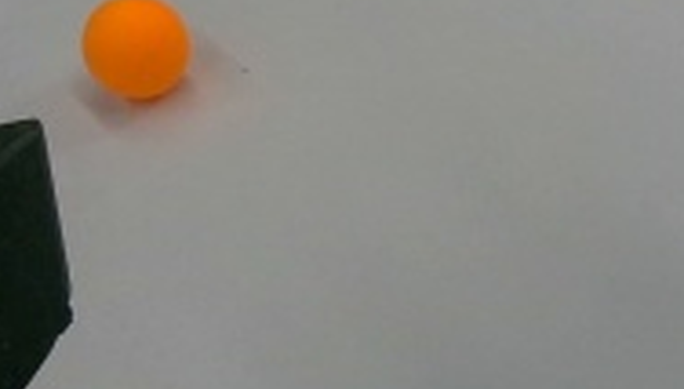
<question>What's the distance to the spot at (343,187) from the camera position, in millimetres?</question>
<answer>286</answer>
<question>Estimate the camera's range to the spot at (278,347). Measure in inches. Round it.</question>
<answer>10</answer>
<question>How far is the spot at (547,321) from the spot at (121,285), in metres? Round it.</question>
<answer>0.14</answer>
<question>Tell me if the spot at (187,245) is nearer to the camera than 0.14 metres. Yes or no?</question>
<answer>no</answer>
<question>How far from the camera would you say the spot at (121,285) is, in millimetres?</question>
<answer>262</answer>
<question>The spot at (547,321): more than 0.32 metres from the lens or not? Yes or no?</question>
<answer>no</answer>
